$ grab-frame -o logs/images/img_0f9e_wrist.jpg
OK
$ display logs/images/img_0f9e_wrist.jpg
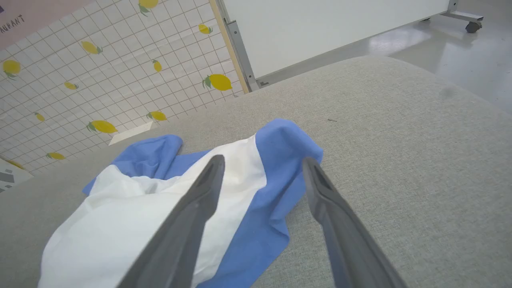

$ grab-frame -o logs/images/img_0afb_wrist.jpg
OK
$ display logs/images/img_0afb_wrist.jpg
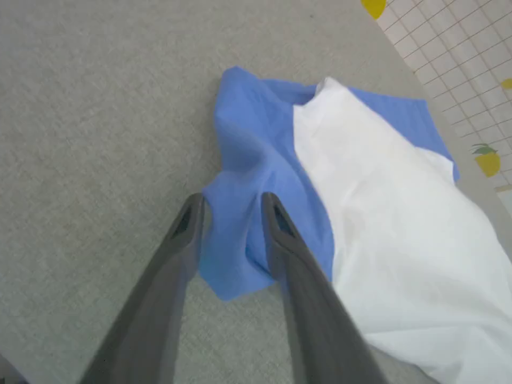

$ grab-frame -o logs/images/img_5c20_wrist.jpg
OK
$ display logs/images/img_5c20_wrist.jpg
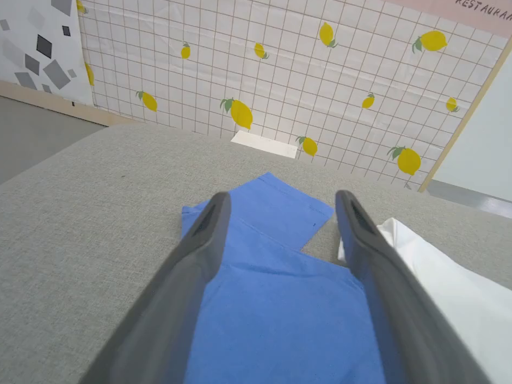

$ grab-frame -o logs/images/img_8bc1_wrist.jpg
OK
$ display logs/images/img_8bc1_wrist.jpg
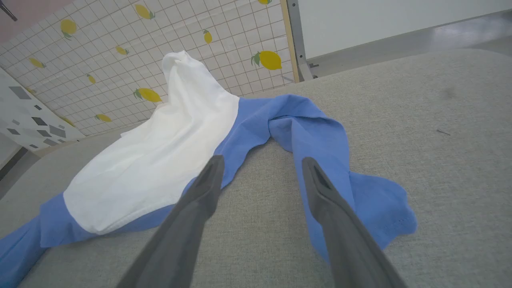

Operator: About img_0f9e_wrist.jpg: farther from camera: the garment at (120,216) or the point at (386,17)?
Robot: point at (386,17)
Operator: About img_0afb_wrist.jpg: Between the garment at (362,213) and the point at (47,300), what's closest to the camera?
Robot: point at (47,300)
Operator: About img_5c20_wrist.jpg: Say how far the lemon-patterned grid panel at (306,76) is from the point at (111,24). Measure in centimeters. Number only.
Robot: 65.6
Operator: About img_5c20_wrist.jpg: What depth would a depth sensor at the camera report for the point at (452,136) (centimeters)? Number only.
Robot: 80.0
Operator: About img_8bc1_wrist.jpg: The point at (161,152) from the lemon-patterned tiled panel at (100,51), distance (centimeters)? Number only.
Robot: 82.3
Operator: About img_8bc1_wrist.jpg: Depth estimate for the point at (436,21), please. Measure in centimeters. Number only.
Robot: 85.2
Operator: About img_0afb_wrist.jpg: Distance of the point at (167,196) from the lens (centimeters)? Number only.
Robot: 16.8
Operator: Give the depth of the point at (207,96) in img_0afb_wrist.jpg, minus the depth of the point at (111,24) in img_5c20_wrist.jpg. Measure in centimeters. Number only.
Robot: -65.5
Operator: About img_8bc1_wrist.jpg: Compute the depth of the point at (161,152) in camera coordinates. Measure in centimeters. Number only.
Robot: 28.5
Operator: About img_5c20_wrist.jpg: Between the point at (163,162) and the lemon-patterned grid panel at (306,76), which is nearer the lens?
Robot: point at (163,162)
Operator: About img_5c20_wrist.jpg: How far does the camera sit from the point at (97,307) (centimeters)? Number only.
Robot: 20.4
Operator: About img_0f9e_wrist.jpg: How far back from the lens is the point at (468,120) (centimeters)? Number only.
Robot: 23.0
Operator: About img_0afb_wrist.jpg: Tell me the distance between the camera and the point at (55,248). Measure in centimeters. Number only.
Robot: 13.4
